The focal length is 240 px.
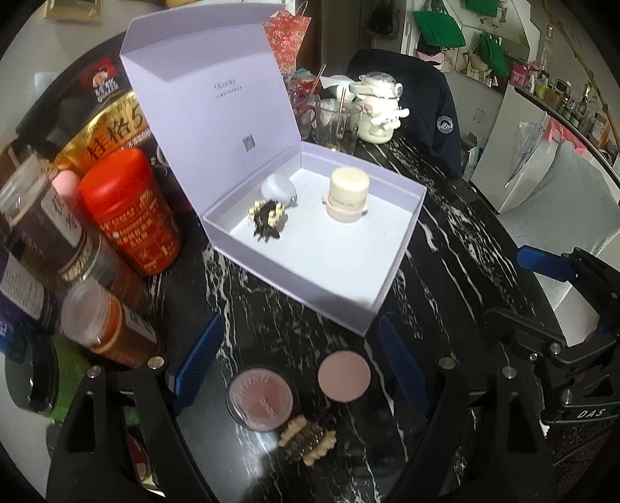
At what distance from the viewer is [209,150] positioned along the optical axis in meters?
0.251

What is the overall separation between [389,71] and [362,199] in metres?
0.585

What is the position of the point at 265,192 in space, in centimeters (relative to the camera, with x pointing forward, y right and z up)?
(32.2, -5.0, 7.7)

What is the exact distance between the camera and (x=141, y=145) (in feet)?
0.770

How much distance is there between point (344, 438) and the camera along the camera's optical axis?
174 mm

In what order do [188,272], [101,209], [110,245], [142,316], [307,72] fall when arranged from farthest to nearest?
1. [307,72]
2. [188,272]
3. [142,316]
4. [110,245]
5. [101,209]

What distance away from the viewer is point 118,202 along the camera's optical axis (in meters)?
0.188

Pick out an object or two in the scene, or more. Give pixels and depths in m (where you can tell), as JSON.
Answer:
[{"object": "red canister", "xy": [132, 213], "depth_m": 0.205}, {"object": "pale blue pebble-shaped case", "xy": [277, 188], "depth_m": 0.319}, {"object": "cream jar", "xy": [348, 194], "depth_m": 0.295}, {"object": "pink compact", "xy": [260, 399], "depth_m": 0.168}, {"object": "open lilac box", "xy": [388, 286]}, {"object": "white plush-trimmed jar", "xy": [378, 108], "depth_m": 0.414}]

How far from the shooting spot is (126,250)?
0.739 ft

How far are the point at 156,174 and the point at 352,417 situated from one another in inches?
14.78

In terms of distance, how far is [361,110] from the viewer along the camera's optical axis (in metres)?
0.363

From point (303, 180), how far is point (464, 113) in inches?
92.19

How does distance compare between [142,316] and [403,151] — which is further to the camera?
[403,151]

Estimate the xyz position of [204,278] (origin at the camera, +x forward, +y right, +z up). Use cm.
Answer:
(28.5, -12.4, -4.0)

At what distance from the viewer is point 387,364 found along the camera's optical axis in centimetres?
22.1

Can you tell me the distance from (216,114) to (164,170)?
0.350 feet

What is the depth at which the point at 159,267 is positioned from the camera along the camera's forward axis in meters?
0.275

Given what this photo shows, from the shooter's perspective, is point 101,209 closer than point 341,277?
Yes
